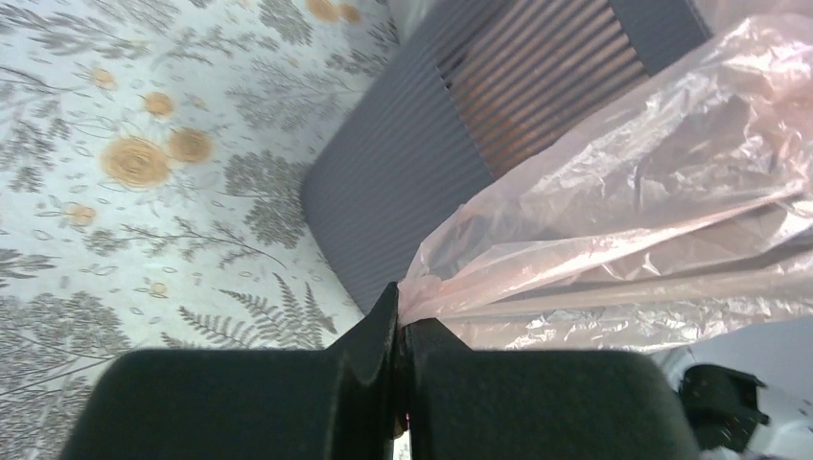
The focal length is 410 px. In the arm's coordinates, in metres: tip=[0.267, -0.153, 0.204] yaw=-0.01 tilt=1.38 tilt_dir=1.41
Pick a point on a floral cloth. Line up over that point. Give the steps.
Floral cloth: at (176, 100)
Where the gripper would land: (402, 286)
Gap right in the picture ≈ -0.084 m
Gap up in the picture ≈ 0.191 m
Picture right, in the arm's axes = (cos(yaw), sin(yaw)) = (cos(-0.01), sin(-0.01)) = (1.000, -0.010)
Picture up, in the arm's axes = (-sin(yaw), cos(yaw)) = (0.010, 1.000)
Move = gap right × picture right + gap up × picture up = -0.084 × (1.000, -0.010) + 0.191 × (0.010, 1.000) = (-0.082, 0.192) m
Goal = tip + move = (0.267, -0.153) + (-0.082, 0.192) = (0.185, 0.039) m
Length of the move = √((-0.082)² + 0.192²) = 0.209 m
Already lined up (within 0.02 m)? 0.209 ≥ 0.02, so no
